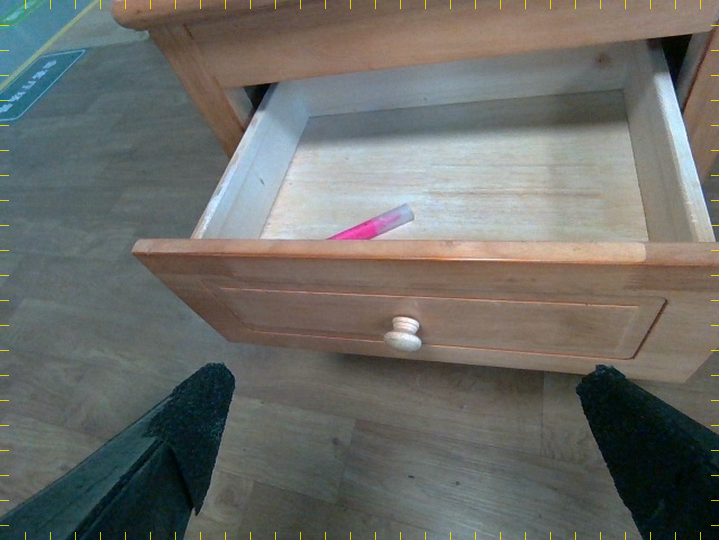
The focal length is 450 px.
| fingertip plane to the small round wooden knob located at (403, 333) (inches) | 6.4 |
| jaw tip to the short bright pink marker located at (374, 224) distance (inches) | 12.1 |
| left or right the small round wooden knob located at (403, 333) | right |
